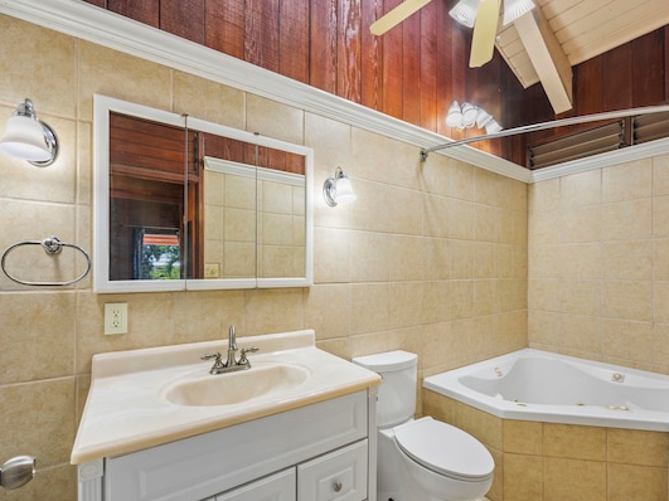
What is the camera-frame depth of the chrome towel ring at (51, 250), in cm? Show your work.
Opposite edges: (0, 263), (92, 263)
True size parallel to the image plane ≈ 30.3 cm
Apparent size = 92 - 0 = 92 px
Focal length ≈ 330 px
Depth = focal length · true size / apparent size = 330 · 30.3 / 92 = 108.7 cm
